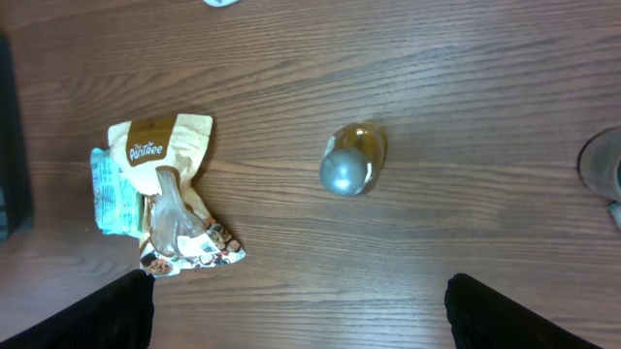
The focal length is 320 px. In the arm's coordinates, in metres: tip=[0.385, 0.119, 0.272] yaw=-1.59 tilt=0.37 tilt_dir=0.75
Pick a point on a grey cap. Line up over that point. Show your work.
Grey cap: pixel (343, 170)
Spot straight below the gripper: (354, 198)
Offset right in the picture ≈ -0.006 m
Offset up in the picture ≈ 0.019 m
Picture right, in the arm's axes = (cos(yaw), sin(yaw)) = (cos(-1.59), sin(-1.59)) = (-0.019, -1.000)
Picture up, in the arm's axes = (-sin(yaw), cos(yaw)) = (1.000, -0.019)
Move = offset right · picture right + offset up · picture up = -0.006 · (-0.019, -1.000) + 0.019 · (1.000, -0.019) = (0.019, 0.006) m
Target = tip + move = (0.385, 0.119) + (0.019, 0.006) = (0.404, 0.125) m
Distance to move = √(0.019² + 0.006²) = 0.01992 m
Lined up to begin with (within 0.02 m)? 0.01992 < 0.02, so yes
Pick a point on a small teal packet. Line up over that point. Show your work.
Small teal packet: pixel (119, 199)
Spot straight below the gripper: (354, 198)
Offset right in the picture ≈ -0.343 m
Offset up in the picture ≈ -0.062 m
Picture right, in the arm's axes = (cos(yaw), sin(yaw)) = (cos(-1.59), sin(-1.59)) = (-0.019, -1.000)
Picture up, in the arm's axes = (-sin(yaw), cos(yaw)) = (1.000, -0.019)
Move = offset right · picture right + offset up · picture up = -0.343 · (-0.019, -1.000) + (-0.062) · (1.000, -0.019) = (-0.055, 0.344) m
Target = tip + move = (0.385, 0.119) + (-0.055, 0.344) = (0.330, 0.463) m
Distance to move = √((-0.055)² + 0.344²) = 0.348 m
Lined up to begin with (within 0.02 m)? 0.348 ≥ 0.02, so no
